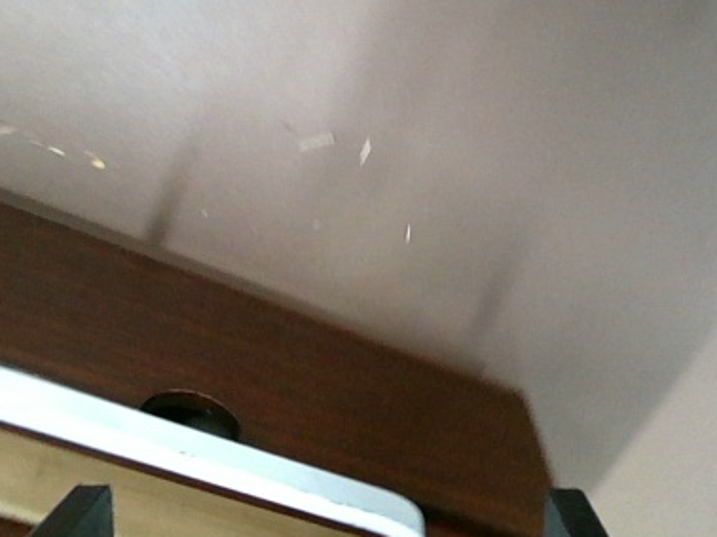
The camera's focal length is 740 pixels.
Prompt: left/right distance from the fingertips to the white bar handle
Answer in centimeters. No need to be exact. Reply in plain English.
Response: 9 cm to the left, approximately.

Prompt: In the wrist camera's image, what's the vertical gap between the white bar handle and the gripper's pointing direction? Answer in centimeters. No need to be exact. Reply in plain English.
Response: 1 cm up relative to the gripper axis.

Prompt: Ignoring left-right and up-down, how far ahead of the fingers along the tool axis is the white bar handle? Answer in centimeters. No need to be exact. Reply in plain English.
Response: About 4 cm along the axis.

